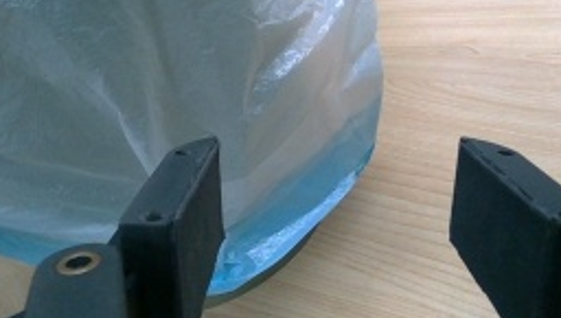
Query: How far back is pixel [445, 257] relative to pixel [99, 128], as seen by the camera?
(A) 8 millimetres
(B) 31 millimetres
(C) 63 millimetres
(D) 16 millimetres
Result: C
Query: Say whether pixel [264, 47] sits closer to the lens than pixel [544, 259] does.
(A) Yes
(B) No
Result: B
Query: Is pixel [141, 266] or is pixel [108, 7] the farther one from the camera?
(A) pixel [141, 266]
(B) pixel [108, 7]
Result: B
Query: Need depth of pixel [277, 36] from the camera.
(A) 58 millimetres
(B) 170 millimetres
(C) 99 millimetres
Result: B
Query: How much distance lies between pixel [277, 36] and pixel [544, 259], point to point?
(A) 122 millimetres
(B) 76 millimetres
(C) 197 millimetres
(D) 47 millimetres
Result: A
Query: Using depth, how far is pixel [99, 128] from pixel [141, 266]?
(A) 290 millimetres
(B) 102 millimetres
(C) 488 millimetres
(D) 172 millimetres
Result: B
